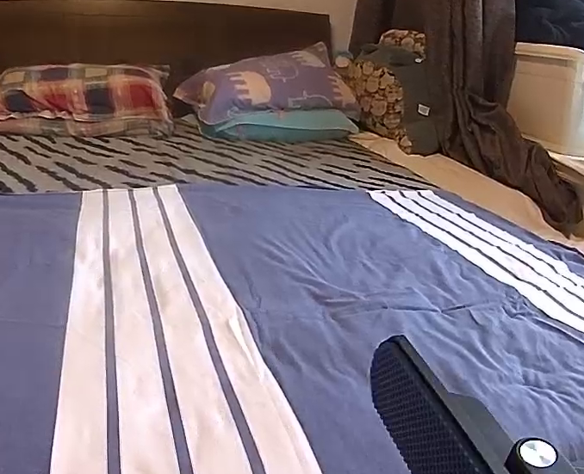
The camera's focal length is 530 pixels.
> Check whether the distance from the camera to the spot at pixel 394,310 is below 1.4 m. Return a boolean.
true
> Length of the straight line joining the spot at pixel 543,210 and the spot at pixel 422,276?
0.76 m
> Work out which of the spot at pixel 422,276 and the spot at pixel 552,158 is closer to the camera.
the spot at pixel 422,276
> Tell me the distance from the viewpoint to the spot at pixel 543,210.
1.36 m
> Find how much deeper the spot at pixel 9,9 is than the spot at pixel 507,455 in this image.
1.66 m
> In this photo, does the spot at pixel 568,6 lie less than 0.9 m from the point the shot was taken from? Return a boolean.
false
> Tell me the distance between the spot at pixel 568,6 and the spot at pixel 507,455.
1.84 m
